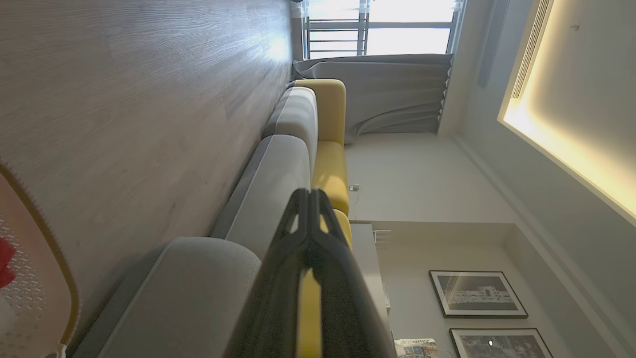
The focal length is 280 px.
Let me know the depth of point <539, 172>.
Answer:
2.56 m
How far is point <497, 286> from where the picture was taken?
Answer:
2.28 m
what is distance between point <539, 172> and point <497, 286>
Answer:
1.14 m
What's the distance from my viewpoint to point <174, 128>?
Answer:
0.87 m
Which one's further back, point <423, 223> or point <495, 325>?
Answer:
point <423, 223>
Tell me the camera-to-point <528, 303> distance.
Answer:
2.17 m
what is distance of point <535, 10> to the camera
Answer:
2.57 m
